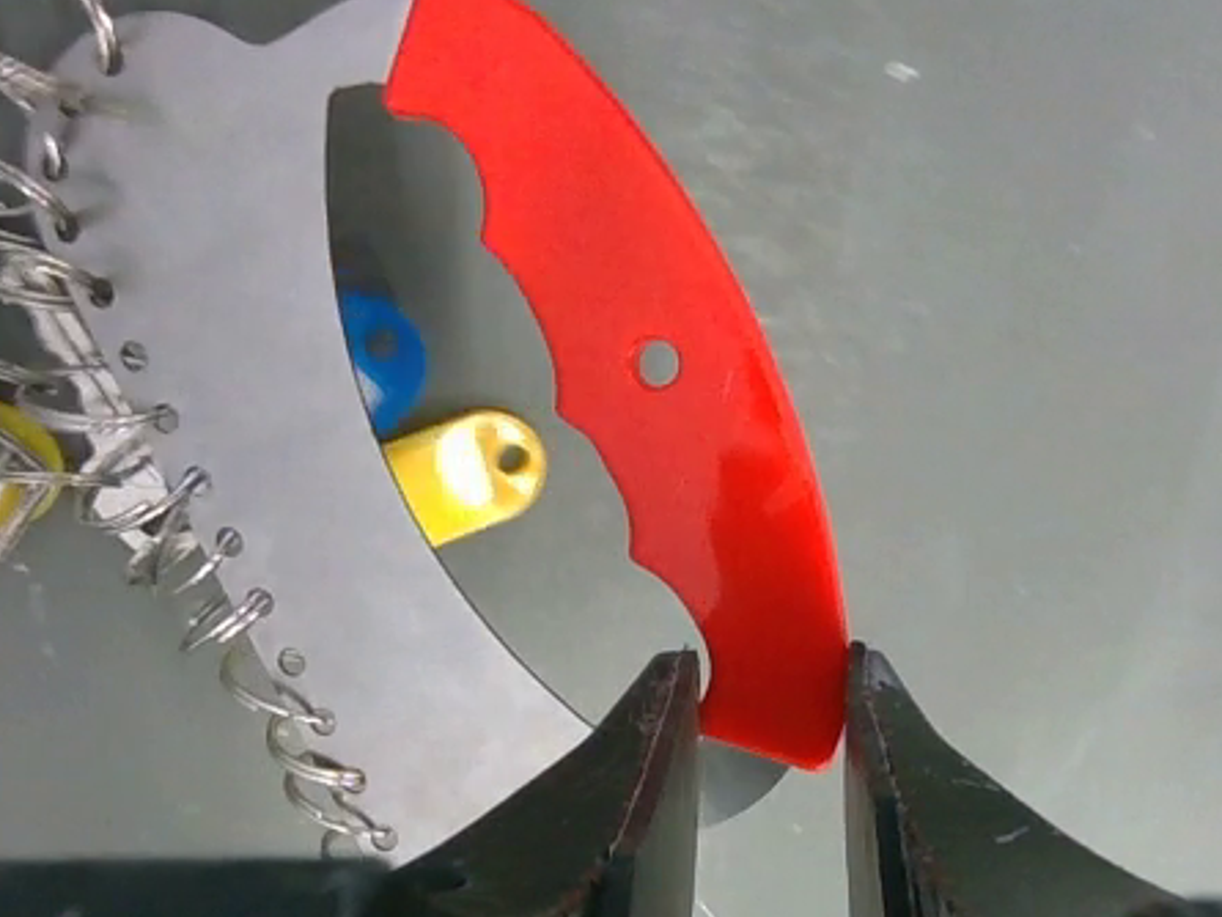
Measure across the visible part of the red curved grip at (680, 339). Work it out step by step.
Actual span ~ 2.6 cm
Edges: (558, 401), (747, 306)
Span in the image = sqrt((747 - 558)**2 + (401 - 306)**2) = 212 px
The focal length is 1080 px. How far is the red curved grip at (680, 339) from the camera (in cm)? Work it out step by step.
Depth = focal length * actual span / span in the image = 1080 * 2.6 / 212 = 13.2 cm
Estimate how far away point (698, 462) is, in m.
0.133
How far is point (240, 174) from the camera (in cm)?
15.3
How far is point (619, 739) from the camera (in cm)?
10.8
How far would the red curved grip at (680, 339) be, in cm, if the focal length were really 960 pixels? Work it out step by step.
Depth = focal length * actual span / span in the image = 960 * 2.6 / 212 = 11.8 cm
